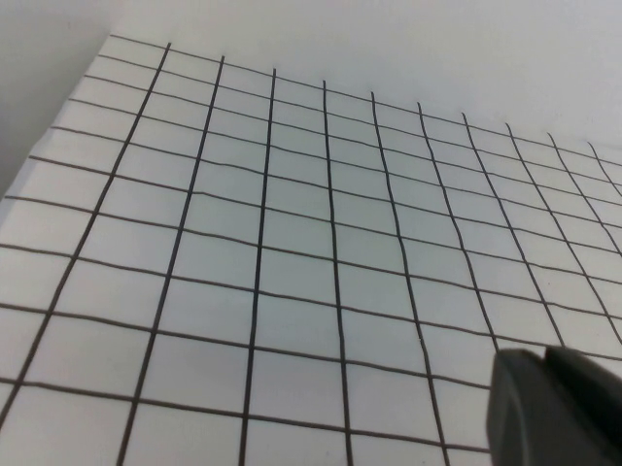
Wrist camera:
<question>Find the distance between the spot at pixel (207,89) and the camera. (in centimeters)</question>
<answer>Around 34.4 cm</answer>
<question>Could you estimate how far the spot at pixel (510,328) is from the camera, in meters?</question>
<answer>Around 0.276 m</answer>
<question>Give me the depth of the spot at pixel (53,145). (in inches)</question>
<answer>Around 10.7 in</answer>
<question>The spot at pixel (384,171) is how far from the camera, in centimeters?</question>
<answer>Around 34.0 cm</answer>
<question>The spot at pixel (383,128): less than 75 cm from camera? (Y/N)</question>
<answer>Y</answer>
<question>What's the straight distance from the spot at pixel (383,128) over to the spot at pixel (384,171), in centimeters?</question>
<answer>Around 4.5 cm</answer>
